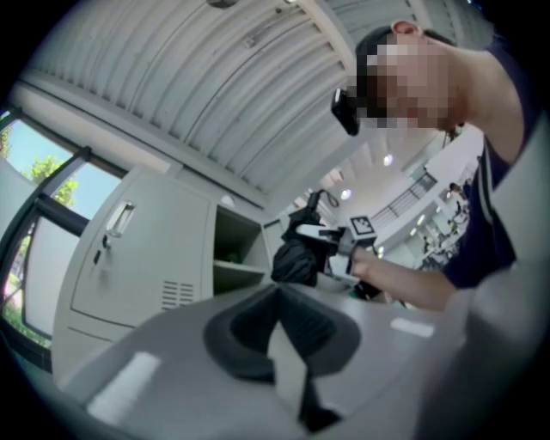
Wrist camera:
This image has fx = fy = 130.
the umbrella seen at (296,253) depth - 28.5 cm.
pixel (200,131)–pixel (240,211) distance - 115.5 cm.
pixel (240,211) depth - 57.4 cm.
distance between pixel (183,145) and the umbrella seen at (296,253) - 149.2 cm.
true distance pixel (261,154) to pixel (335,152) - 86.9 cm.
